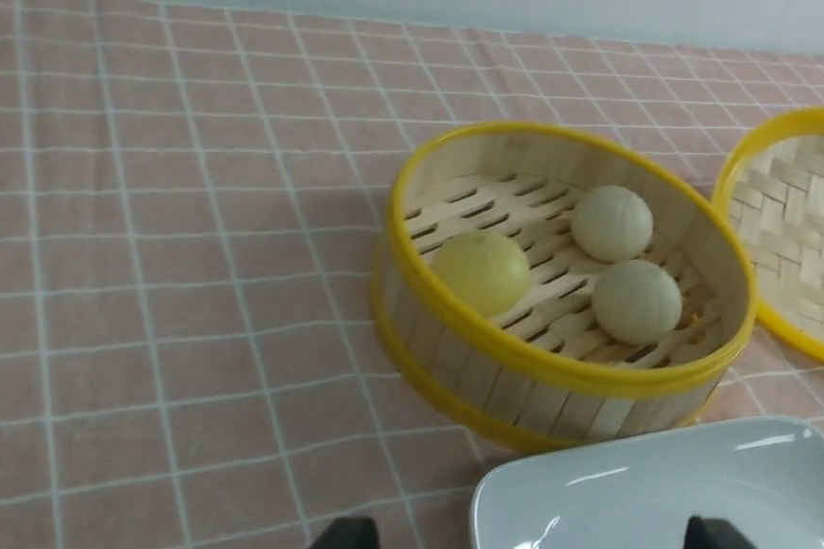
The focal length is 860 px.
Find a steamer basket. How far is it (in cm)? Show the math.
Pixel: (524, 372)
Opposite edges: (388, 216), (725, 371)
Span in the image = sqrt((725 - 388)^2 + (371 - 216)^2) = 371 px
Real span ≈ 19.5 cm
Distance = focal length * real span / span in the image = 860 * 19.5 / 371 = 45.2 cm
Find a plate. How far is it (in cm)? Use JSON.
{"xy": [583, 510], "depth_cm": 42.6}
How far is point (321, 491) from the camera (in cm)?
39.7
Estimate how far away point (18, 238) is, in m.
0.449
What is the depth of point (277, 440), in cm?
41.0
